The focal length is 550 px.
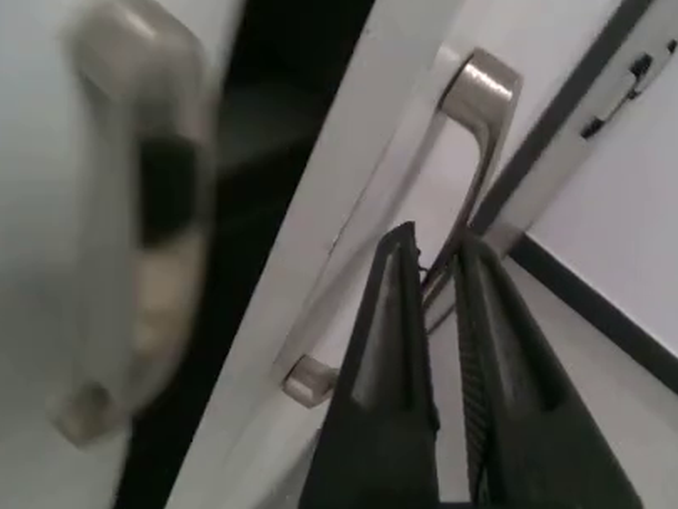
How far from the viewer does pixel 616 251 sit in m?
0.968

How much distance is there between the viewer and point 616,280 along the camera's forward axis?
969 mm

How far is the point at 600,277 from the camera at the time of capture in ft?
3.219

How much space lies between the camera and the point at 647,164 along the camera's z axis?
2.977 feet
